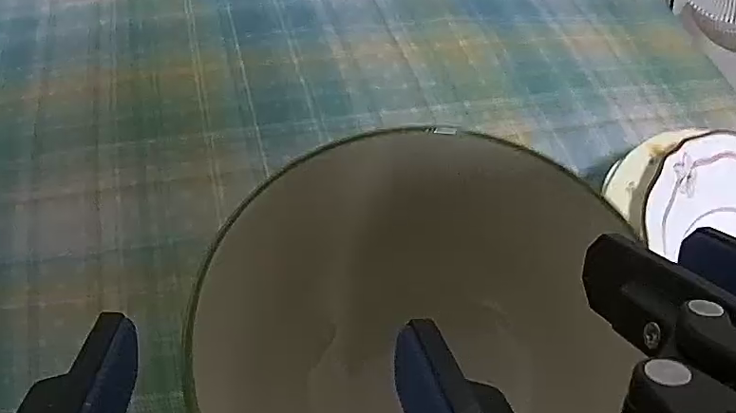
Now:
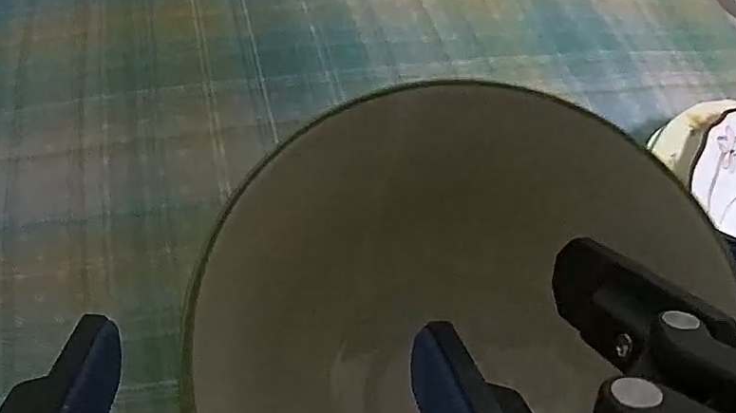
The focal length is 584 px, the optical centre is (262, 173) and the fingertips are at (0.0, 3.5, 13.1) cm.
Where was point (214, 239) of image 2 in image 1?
[209, 263]
